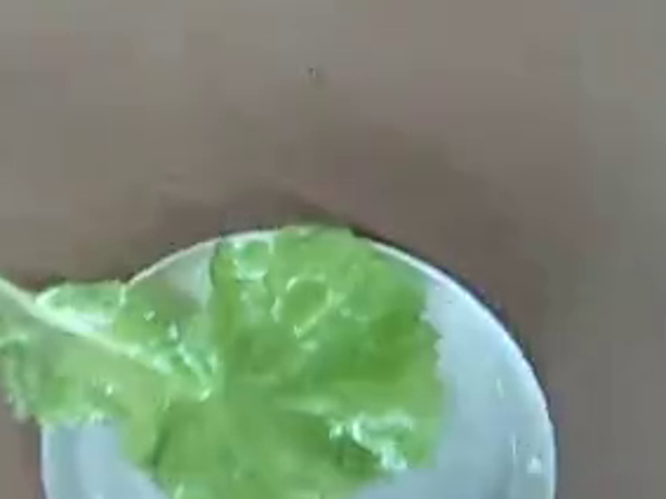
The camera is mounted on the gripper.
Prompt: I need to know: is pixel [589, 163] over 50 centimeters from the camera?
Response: No

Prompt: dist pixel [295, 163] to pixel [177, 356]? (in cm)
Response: 7.7 centimeters

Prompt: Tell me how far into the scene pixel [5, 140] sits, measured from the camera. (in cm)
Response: 30.9 centimeters

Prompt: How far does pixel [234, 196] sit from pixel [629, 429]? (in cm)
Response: 16.6 centimeters

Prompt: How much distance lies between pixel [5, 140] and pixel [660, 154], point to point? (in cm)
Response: 21.9 centimeters

